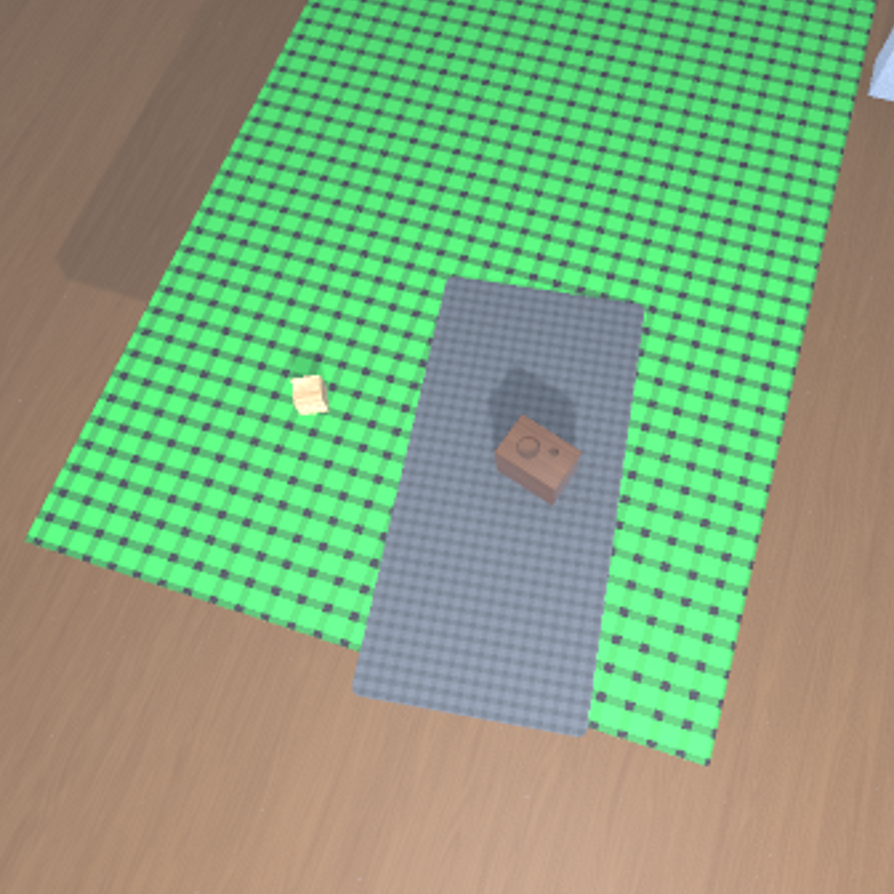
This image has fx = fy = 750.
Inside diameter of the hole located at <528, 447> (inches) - 0.9 inches
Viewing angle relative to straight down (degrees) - 21°
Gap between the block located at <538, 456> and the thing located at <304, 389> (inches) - 7.3 inches
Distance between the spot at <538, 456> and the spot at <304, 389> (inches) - 9.8 inches
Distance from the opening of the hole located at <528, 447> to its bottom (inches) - 0.3 inches
